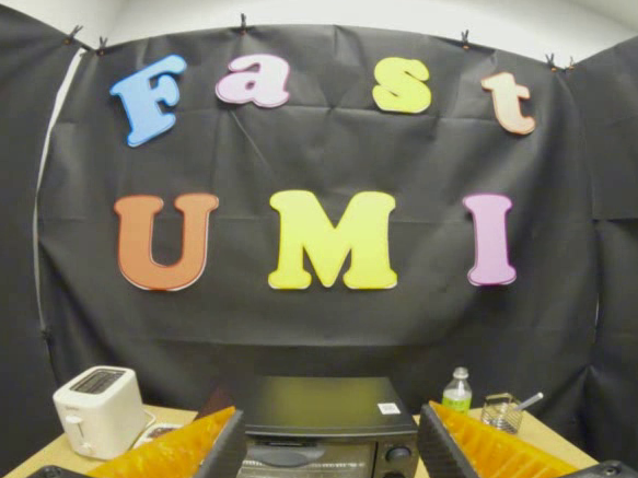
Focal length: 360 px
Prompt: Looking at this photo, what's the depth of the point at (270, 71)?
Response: Approximately 1145 mm

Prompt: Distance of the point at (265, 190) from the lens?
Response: Approximately 1075 mm

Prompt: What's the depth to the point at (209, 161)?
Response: Approximately 1085 mm

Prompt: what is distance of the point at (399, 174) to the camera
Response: Approximately 1104 mm

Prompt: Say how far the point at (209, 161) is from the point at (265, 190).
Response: Approximately 219 mm

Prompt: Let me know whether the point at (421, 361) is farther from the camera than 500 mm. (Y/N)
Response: Y

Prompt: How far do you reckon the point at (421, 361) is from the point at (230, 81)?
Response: Approximately 1237 mm

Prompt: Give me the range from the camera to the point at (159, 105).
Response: Approximately 1128 mm

